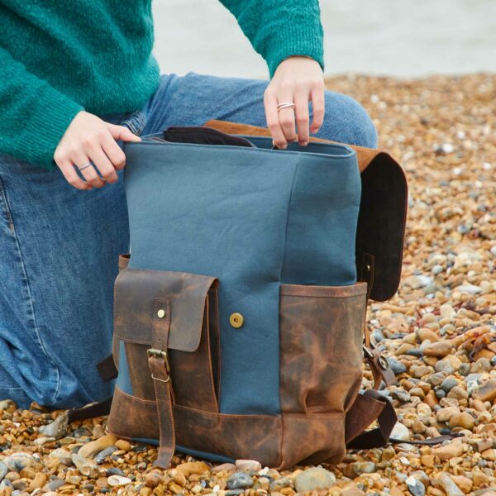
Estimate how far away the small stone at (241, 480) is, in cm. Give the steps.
Endpoints: (226, 481), (253, 481)
Real size ≈ 3.7 cm
Size in pixels = 253 − 226 = 27 px
Focal length ≈ 2040 px
Depth = focal length × real size ÷ size in pixels = 2040 × 3.7 ÷ 27 = 279.6 cm
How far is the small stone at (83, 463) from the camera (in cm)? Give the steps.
Endpoints: (71, 459), (98, 472)
Real size ≈ 4.4 cm
Size in pixels = √((98 − 71)² + (472 − 459)²) = 30 px
Depth = focal length × real size ÷ size in pixels = 2040 × 4.4 ÷ 30 = 299.2 cm
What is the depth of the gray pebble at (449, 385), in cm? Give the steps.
Endpoints: (442, 389), (455, 378)
Real size ≈ 2.7 cm
Size in pixels = √((455 − 442)² + (389 − 378)²) = 17 px
Depth = focal length × real size ÷ size in pixels = 2040 × 2.7 ÷ 17 = 324.0 cm
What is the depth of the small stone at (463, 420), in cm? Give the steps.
Endpoints: (449, 421), (474, 421)
Real size ≈ 3.8 cm
Size in pixels = 474 − 449 = 25 px
Depth = focal length × real size ÷ size in pixels = 2040 × 3.8 ÷ 25 = 310.1 cm
